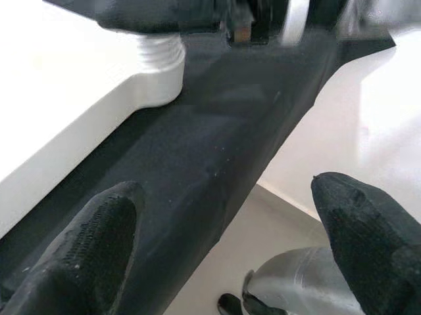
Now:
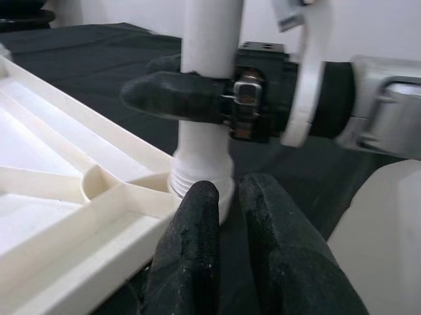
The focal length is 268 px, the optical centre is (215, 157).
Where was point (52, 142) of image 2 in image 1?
out of view
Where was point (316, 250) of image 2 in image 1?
on the gripper
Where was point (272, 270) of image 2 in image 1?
on the gripper
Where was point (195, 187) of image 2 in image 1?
on the gripper
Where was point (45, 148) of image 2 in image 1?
out of view
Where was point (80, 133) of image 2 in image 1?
out of view
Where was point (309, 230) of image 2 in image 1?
on the gripper
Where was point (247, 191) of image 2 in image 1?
on the gripper
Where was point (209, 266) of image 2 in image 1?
on the gripper
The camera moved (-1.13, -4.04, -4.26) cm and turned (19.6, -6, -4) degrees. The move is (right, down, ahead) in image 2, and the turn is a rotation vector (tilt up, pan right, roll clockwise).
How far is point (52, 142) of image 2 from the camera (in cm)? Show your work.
Same point in image 1: out of view, so can't triangulate
Estimated depth ≈ 33.0 cm
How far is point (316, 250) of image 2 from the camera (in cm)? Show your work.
Same point in image 1: it moves with the camera, so can't triangulate
Estimated depth ≈ 6.1 cm
